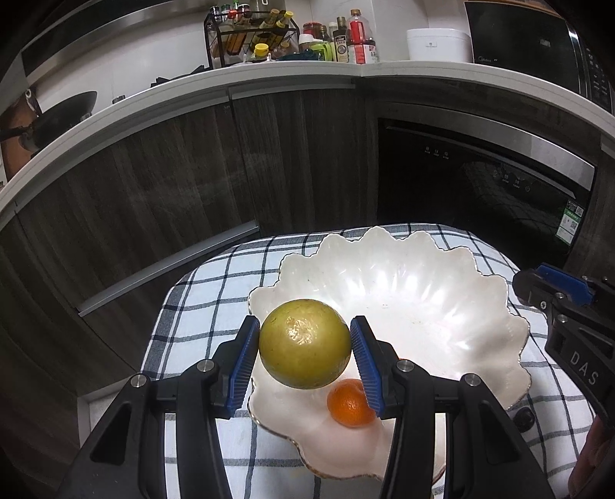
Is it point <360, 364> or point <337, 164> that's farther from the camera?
Point <337, 164>
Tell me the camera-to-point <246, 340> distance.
9.5 centimeters
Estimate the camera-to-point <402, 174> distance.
60.6 centimeters
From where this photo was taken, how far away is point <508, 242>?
39.6 centimeters
